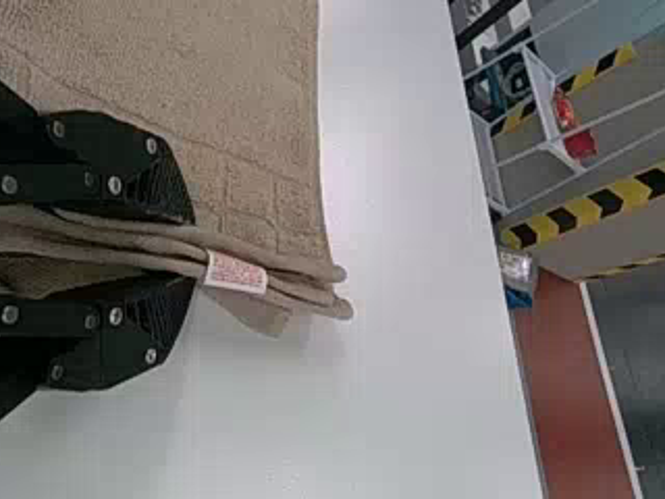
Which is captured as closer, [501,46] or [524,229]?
[524,229]

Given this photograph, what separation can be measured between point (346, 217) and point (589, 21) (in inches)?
92.50

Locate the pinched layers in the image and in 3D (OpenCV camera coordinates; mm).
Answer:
(235, 273), at (-47, 12, 221)

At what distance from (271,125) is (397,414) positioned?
0.633 feet

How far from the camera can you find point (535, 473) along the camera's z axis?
33.4 cm

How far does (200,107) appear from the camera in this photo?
9.95 inches

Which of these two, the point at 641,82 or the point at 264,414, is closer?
the point at 264,414

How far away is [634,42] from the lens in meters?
1.901

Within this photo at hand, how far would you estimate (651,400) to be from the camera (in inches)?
113.13

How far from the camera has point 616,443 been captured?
235.8 cm

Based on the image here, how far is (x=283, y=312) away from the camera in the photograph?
0.244 m

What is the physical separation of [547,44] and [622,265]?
3.984 ft

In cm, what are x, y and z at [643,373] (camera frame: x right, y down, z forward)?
(208.5, 83.1, 293.6)

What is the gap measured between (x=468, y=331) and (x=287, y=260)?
0.572ft

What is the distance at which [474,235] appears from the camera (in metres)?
0.403

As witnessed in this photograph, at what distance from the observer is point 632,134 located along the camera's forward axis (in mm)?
1777

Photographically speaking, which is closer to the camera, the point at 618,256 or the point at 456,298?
the point at 456,298

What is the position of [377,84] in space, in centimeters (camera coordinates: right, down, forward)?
(4.0, -14.7, 40.0)
